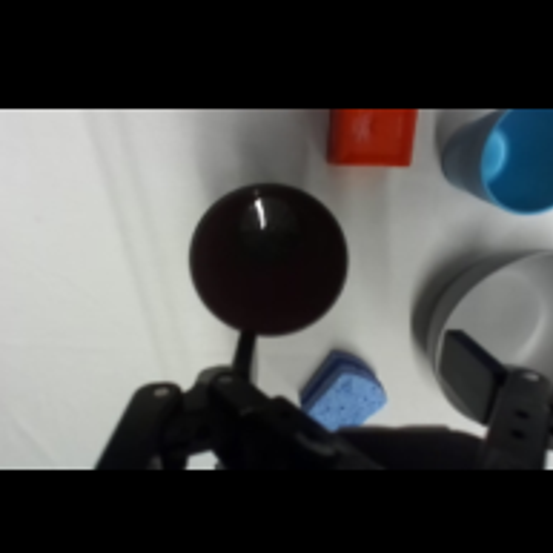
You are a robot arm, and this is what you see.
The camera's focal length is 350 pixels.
How far away from the viewer does the spot at pixel [382, 362] sit?
1) 0.570 meters 2) 0.368 meters 3) 0.237 meters 4) 0.883 meters
Answer: 2)
How far away from the viewer does the spot at pixel [517, 319] sit?
1) 0.345 meters 2) 0.568 meters
Answer: 1)
How far away from the viewer does the bowl at pixel [534, 313] sit?
1) 0.203 meters 2) 0.343 meters
Answer: 2)
How far away from the viewer does the spot at pixel [399, 242] sit?
1) 0.110 meters 2) 0.330 meters 3) 0.191 meters
Answer: 2)
How far away from the viewer does the spot at pixel [187, 150] sit?
1) 0.310 meters 2) 0.147 meters
Answer: 1)
How far away from the viewer does the spot at pixel [479, 333] sit?
1) 0.171 meters 2) 0.350 meters 3) 0.719 meters 4) 1.475 meters
Answer: 2)
Guess how far the spot at pixel [422, 159] is from the lens.
1) 0.151 meters 2) 0.308 meters
Answer: 2)
How much distance separates the camera from the spot at pixel [382, 416]?
1) 0.611 meters 2) 0.388 meters 3) 0.246 meters
Answer: 2)
